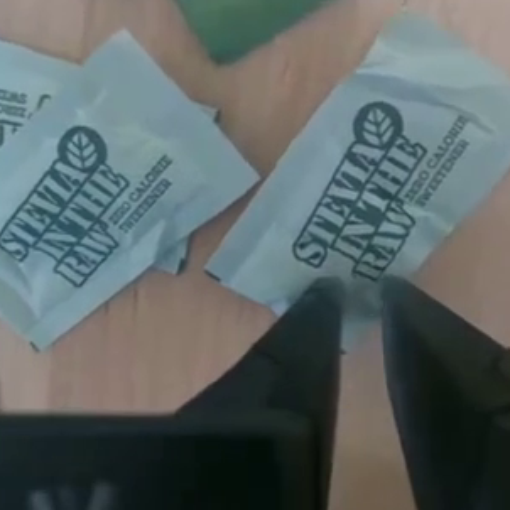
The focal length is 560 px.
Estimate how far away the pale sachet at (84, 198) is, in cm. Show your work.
Real size ~ 3.5 cm
Opposite edges: (20, 131), (148, 265)
Size in the image = sqrt((148 - 20)**2 + (265 - 131)**2) = 185 px
Depth = focal length * real size / size in the image = 560 * 3.5 / 185 = 10.6 cm
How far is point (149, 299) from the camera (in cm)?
11.3
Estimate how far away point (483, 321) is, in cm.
11.2
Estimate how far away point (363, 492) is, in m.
0.124
